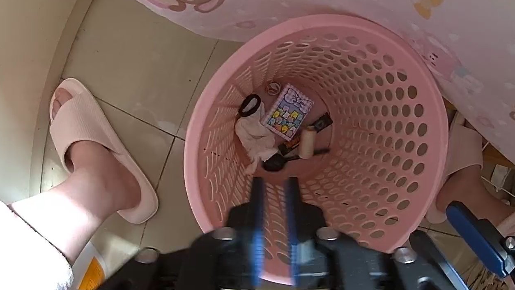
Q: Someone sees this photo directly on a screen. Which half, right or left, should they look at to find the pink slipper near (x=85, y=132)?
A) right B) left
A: B
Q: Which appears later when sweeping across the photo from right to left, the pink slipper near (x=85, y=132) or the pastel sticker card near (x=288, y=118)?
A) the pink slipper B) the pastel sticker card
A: A
